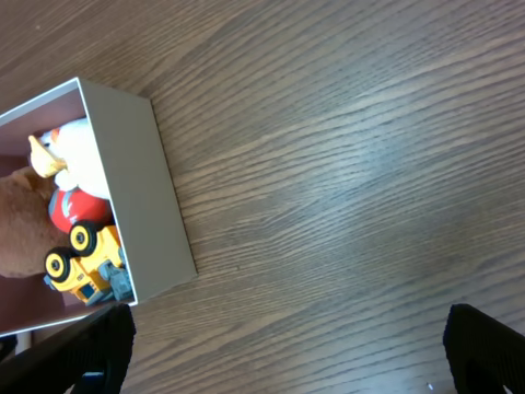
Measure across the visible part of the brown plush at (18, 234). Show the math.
True size ≈ 10.1 cm
Opposite edges: (5, 177), (28, 274)
Size in the image = √((28 - 5)² + (274 - 177)²) = 100 px
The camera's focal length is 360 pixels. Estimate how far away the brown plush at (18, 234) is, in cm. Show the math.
Distance = focal length × true size / size in the image = 360 × 10.1 / 100 = 36.4 cm
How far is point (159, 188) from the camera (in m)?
0.347
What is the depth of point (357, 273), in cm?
31.9
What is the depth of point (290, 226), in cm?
33.6
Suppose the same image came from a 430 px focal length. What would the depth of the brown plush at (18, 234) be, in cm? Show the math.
Distance = focal length × true size / size in the image = 430 × 10.1 / 100 = 43.4 cm
